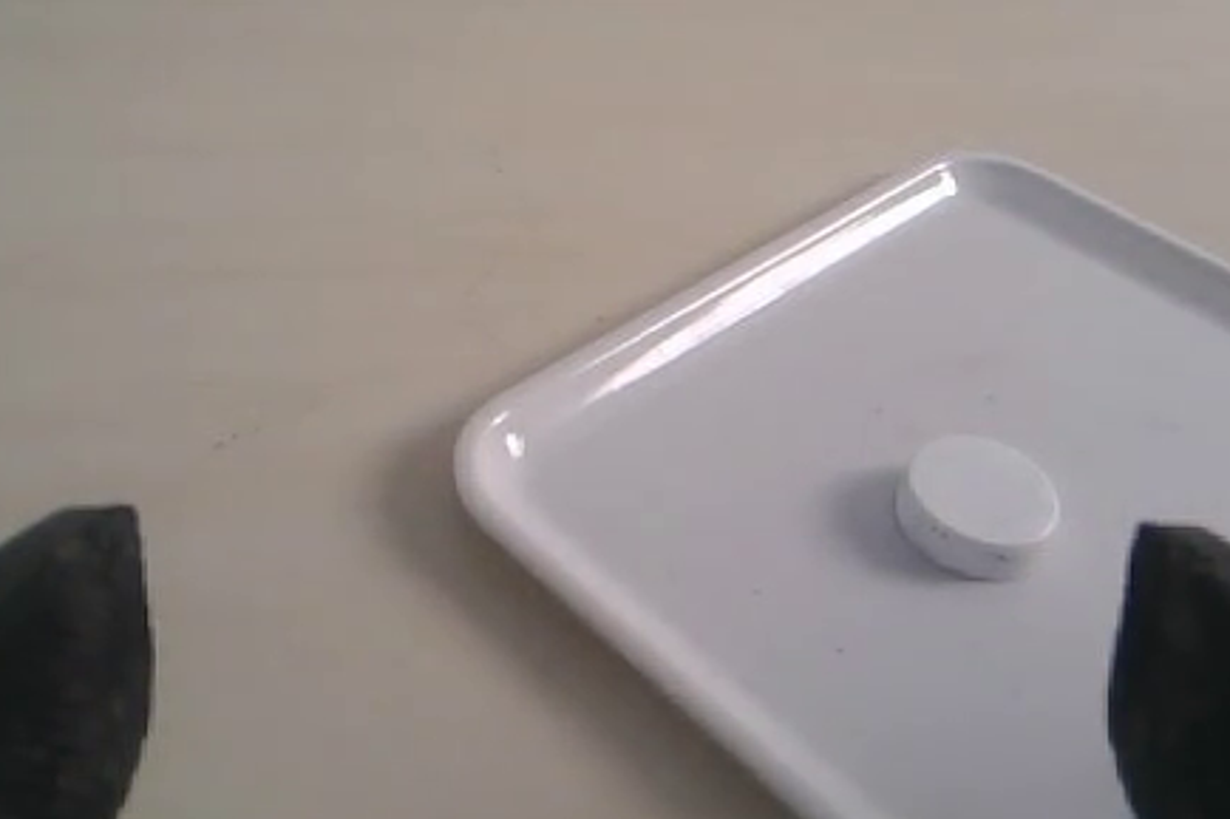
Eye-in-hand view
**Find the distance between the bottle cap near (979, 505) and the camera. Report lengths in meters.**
0.357

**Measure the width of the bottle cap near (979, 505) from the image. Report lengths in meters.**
0.038

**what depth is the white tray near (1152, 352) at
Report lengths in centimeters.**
43.9

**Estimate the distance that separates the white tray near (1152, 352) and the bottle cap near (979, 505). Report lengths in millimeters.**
115

